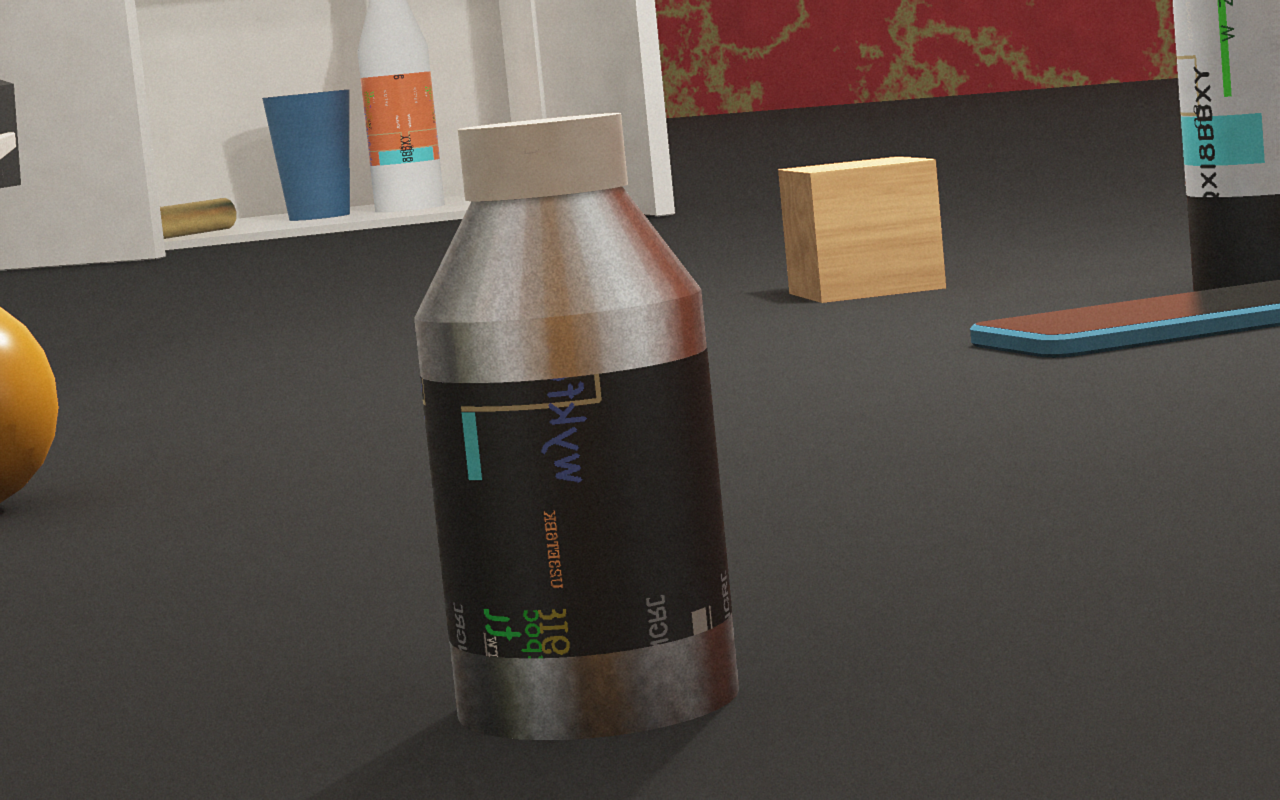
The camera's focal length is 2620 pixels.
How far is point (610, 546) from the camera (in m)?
0.462
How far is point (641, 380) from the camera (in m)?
0.462
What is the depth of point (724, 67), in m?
4.595
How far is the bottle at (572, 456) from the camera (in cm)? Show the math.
Actual size ≈ 11.0 cm
Edges: (539, 119), (601, 736)
Size in pixels = √((601 - 539)² + (736 - 119)²) = 620 px
Distance = focal length · actual size / size in pixels = 2620 · 11.0 / 620 = 46.5 cm
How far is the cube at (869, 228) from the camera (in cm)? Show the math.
Actual size ≈ 7.6 cm
Edges: (784, 236), (940, 222)
Size in pixels = √((940 - 784)² + (236 - 222)²) = 157 px
Distance = focal length · actual size / size in pixels = 2620 · 7.6 / 157 = 126.8 cm
